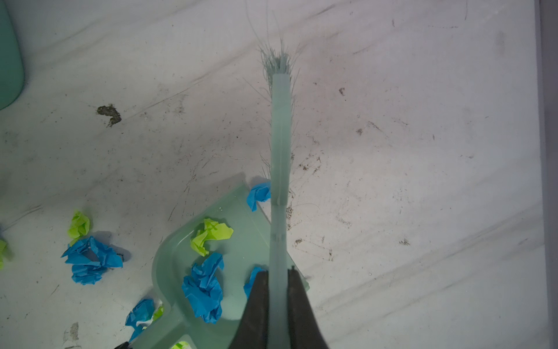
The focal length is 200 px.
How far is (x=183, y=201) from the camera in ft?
0.81

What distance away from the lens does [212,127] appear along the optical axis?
254 millimetres

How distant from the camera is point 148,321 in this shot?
22.7 cm

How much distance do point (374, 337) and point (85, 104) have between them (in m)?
0.45

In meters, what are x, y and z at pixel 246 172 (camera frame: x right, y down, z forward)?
(-0.037, 0.004, 0.251)

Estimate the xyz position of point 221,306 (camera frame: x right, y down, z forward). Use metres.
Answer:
(-0.062, 0.146, 0.222)

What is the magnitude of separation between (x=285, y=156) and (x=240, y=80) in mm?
200

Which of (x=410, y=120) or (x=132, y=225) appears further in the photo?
(x=410, y=120)

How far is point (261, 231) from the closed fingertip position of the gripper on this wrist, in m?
0.15

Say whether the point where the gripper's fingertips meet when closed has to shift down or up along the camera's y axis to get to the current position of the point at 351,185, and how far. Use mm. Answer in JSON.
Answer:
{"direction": "up", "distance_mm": 30}

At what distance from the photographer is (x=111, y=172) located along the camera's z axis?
0.24 metres

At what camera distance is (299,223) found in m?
0.25

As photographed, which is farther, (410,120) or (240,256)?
(410,120)

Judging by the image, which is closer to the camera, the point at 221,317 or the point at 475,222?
the point at 221,317

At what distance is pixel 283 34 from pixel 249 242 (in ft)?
0.86

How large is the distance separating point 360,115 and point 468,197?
178 millimetres

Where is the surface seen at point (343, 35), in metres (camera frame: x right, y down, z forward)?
(0.094, -0.172, 0.270)

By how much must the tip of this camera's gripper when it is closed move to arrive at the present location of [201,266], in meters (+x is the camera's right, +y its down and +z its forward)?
(-0.084, 0.055, 0.131)

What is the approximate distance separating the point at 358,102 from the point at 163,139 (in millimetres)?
260

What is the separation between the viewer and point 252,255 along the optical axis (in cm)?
24.3

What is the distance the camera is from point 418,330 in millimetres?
245

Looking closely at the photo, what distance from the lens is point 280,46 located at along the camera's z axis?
0.27 metres

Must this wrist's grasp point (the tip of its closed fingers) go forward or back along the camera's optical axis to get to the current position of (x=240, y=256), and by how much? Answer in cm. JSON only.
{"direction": "forward", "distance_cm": 14.8}

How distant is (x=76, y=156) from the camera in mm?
244
